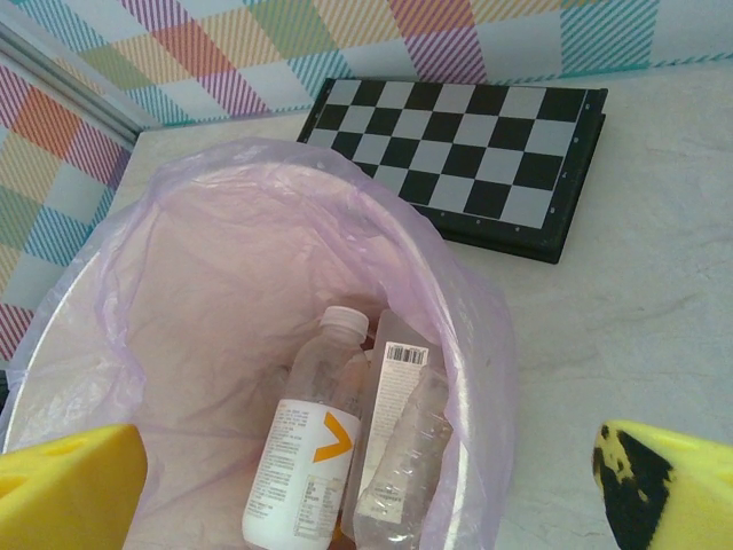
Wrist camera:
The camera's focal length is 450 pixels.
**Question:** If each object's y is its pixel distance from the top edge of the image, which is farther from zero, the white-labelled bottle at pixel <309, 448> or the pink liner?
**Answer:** the white-labelled bottle

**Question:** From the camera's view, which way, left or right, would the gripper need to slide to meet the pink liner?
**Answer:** left

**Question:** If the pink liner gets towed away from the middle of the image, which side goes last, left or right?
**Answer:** right

